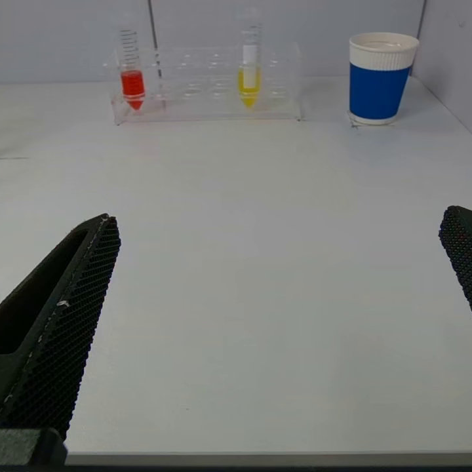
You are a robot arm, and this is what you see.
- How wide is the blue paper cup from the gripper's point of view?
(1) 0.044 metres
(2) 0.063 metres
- (2)
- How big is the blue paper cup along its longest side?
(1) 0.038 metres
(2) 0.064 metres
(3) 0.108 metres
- (3)
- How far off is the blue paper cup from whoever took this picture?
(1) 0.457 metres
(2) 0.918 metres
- (1)
